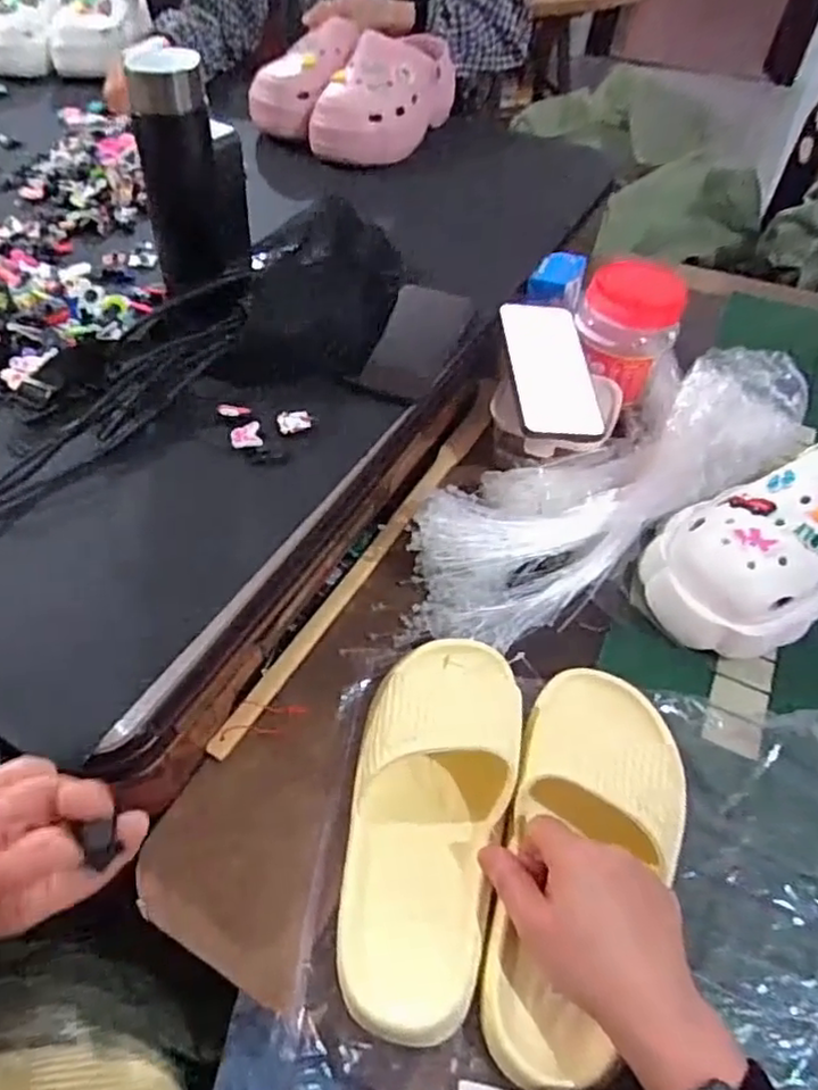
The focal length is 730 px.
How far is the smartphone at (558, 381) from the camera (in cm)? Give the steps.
Edges: (537, 305), (565, 440)
True size parallel to the image plane: about 12.8 cm
Size in the image = sqrt((565 - 537)^2 + (440 - 305)^2) = 138 px
Distance from the camera = focal length * true size / size in the image = 730 * 12.8 / 138 = 67.7 cm
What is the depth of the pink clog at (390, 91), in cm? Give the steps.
Edges: (314, 105), (453, 104)
True size parallel to the image plane: about 18.0 cm
Size in the image = sqrt((453 - 314)^2 + (105 - 104)^2) = 139 px
Distance from the camera = focal length * true size / size in the image = 730 * 18.0 / 139 = 94.5 cm
